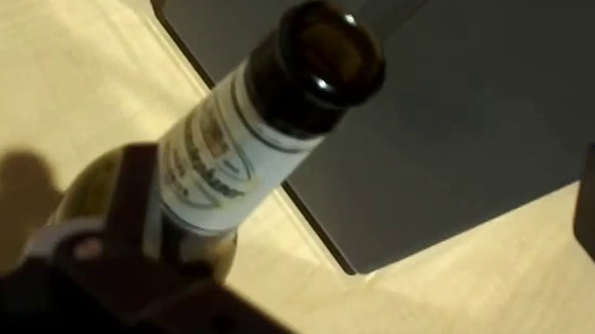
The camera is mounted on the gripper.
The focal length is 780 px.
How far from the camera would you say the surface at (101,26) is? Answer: 420 millimetres
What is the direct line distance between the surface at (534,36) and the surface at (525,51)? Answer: 7 millimetres
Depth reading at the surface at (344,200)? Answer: 407 millimetres
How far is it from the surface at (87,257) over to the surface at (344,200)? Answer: 298 millimetres
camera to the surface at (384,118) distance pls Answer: 361 millimetres
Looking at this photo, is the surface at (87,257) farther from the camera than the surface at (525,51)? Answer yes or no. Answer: no
